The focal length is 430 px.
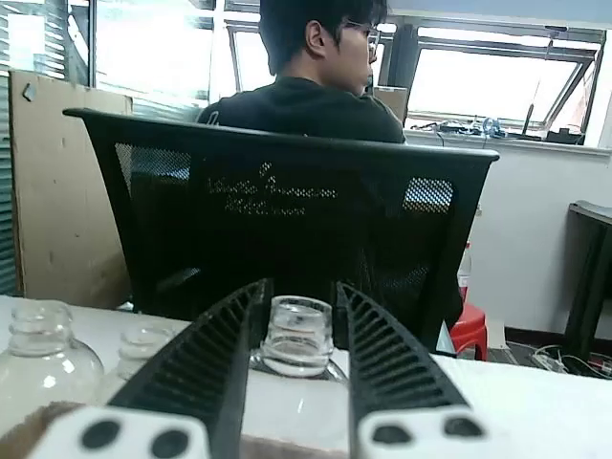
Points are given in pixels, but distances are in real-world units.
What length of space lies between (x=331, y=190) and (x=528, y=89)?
1866 mm

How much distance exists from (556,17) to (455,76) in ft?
1.481

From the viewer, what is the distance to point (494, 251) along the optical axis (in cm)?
202.5

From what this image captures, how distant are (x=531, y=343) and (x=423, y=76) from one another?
1363 mm

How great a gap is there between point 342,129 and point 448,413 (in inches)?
25.30

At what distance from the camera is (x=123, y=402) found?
0.081 meters

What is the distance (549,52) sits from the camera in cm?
192.6

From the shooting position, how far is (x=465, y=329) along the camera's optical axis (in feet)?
4.600

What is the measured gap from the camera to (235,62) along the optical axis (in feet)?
7.146

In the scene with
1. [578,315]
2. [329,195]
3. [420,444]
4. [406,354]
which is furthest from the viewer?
[578,315]

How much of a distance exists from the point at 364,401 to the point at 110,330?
358mm

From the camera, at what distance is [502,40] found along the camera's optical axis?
194.4 cm

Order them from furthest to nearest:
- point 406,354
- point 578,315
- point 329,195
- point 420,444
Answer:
point 578,315
point 329,195
point 406,354
point 420,444

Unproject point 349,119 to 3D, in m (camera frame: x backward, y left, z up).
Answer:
(-0.695, -0.056, 0.179)

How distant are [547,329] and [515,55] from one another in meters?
1.277

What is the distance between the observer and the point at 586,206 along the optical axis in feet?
6.048

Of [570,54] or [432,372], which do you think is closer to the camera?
[432,372]

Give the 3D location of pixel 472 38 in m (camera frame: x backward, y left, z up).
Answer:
(-1.969, -0.719, 0.869)

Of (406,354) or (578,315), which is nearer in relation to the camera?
(406,354)

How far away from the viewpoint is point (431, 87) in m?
2.052

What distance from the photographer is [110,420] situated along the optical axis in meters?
0.072

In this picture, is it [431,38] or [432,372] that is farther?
[431,38]

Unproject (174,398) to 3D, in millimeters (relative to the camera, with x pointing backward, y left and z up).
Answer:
(-85, 27, -33)
